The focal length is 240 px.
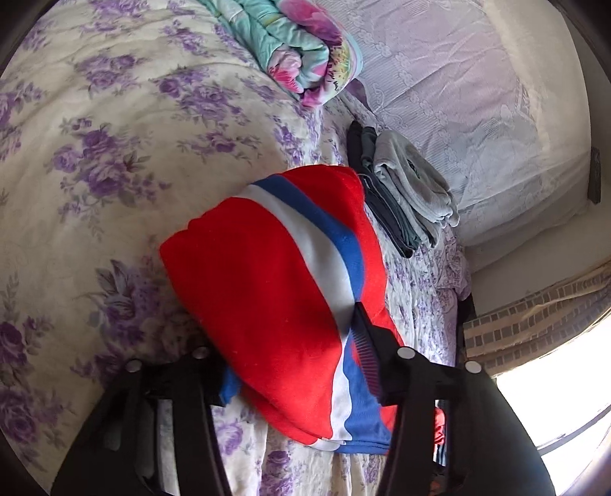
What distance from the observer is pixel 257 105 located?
0.632ft

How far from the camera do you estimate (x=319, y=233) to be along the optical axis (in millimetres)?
101

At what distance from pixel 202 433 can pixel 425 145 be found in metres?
0.816

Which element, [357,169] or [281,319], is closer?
[281,319]

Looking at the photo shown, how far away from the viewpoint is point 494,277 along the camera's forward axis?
2.896ft

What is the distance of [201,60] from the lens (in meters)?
0.150

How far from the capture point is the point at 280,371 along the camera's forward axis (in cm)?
7.8

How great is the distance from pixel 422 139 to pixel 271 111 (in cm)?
62.2

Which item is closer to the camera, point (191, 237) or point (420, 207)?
point (191, 237)

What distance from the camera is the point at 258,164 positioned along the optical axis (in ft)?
0.543

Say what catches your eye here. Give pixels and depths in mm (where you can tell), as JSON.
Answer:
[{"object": "floral bedspread", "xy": [96, 153]}, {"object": "red pants", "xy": [260, 275], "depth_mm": 80}, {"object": "lavender pillow", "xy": [477, 115], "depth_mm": 500}, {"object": "rolled flowered quilt", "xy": [298, 50], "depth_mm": 232}]

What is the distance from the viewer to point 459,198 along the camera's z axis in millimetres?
695

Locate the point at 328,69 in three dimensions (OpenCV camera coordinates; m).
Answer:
(0.034, -0.246, 0.249)

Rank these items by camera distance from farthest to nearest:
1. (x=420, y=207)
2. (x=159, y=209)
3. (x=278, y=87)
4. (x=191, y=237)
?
1. (x=420, y=207)
2. (x=278, y=87)
3. (x=159, y=209)
4. (x=191, y=237)

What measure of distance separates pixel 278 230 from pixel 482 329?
100.5 cm

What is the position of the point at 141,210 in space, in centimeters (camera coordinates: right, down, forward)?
(-7.5, -1.8, 8.9)

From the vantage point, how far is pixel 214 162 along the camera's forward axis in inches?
5.24

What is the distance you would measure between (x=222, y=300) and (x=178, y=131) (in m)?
0.113
